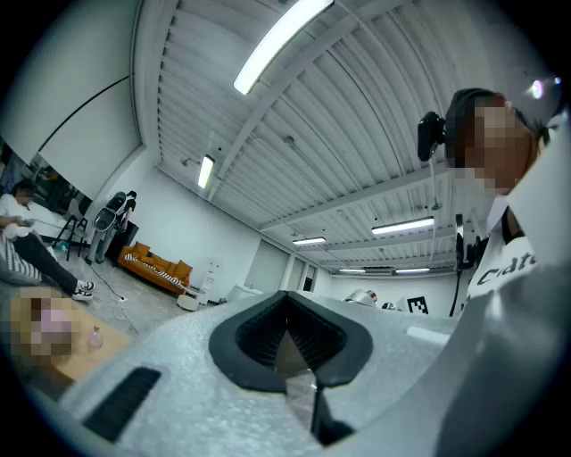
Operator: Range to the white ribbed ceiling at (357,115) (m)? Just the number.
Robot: 1.215
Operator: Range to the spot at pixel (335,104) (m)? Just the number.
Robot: 1.190
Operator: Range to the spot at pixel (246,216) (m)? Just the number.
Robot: 4.367
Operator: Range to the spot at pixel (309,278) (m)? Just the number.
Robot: 6.329
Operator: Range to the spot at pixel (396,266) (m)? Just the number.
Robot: 4.537
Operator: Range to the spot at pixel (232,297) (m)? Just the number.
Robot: 3.697
